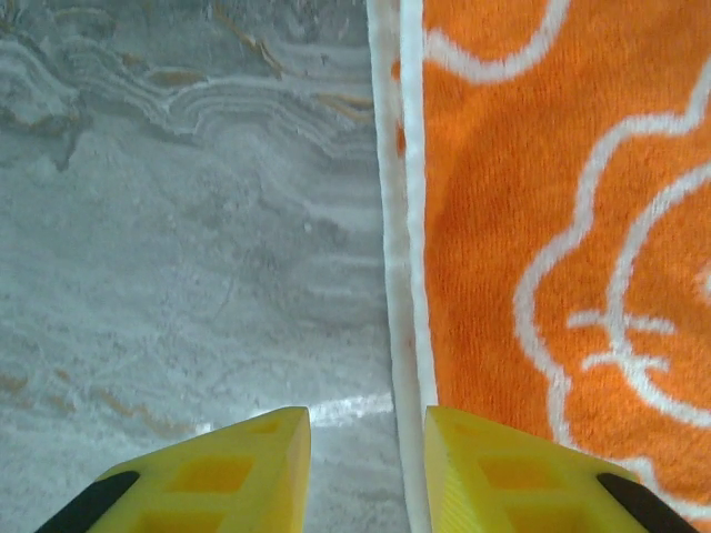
(1) What depth does the camera see the white hem seen at (402,278) at, in centimeters? Round it.
Solution: 14 centimeters
(2) How far from the camera would you say the surface at (633,469) is, in centimeters? Round it.
Solution: 15 centimeters
(3) Estimate depth: the surface at (470,132). Give it in centimeters. Round it.
Solution: 13 centimeters
